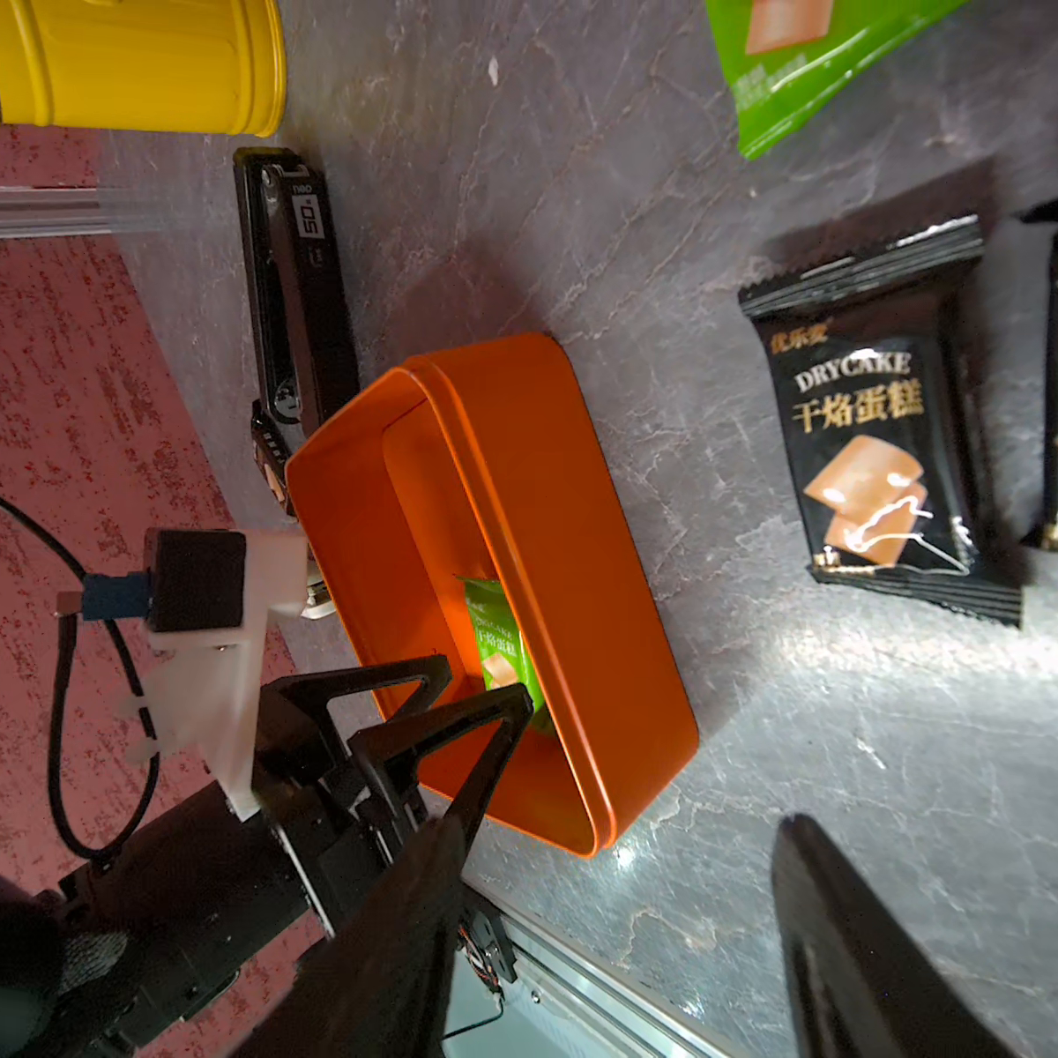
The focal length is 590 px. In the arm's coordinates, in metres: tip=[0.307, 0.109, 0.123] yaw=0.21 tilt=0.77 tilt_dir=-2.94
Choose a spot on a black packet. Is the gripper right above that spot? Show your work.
Black packet: at (858, 324)
Going straight down, the gripper lands at: (878, 590)
Gap right in the picture ~ -0.015 m
Gap up in the picture ~ 0.065 m
Picture right, in the arm's axes = (cos(yaw), sin(yaw)) = (cos(0.21), sin(0.21)) = (0.978, 0.208)
Picture up, in the arm's axes = (-sin(yaw), cos(yaw)) = (-0.208, 0.978)
Move = gap right * picture right + gap up * picture up = -0.015 * (0.978, 0.208) + 0.065 * (-0.208, 0.978) = (-0.028, 0.060) m
Target = tip + move = (0.307, 0.109) + (-0.028, 0.060) = (0.279, 0.169) m
Distance to move = sqrt((-0.028)**2 + 0.060**2) = 0.066 m
Lined up (within 0.02 m)? 0.066 >= 0.02, so no
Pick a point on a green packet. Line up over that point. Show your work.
Green packet: at (793, 46)
Going straight down, the gripper lands at: (878, 590)
Gap right in the picture ~ -0.038 m
Gap up in the picture ~ 0.116 m
Picture right, in the arm's axes = (cos(yaw), sin(yaw)) = (cos(0.21), sin(0.21)) = (0.978, 0.208)
Picture up, in the arm's axes = (-sin(yaw), cos(yaw)) = (-0.208, 0.978)
Move = gap right * picture right + gap up * picture up = -0.038 * (0.978, 0.208) + 0.116 * (-0.208, 0.978) = (-0.061, 0.106) m
Target = tip + move = (0.307, 0.109) + (-0.061, 0.106) = (0.246, 0.215) m
Distance to move = sqrt((-0.061)**2 + 0.106**2) = 0.122 m
Lined up to begin with (within 0.02 m)? 0.122 >= 0.02, so no
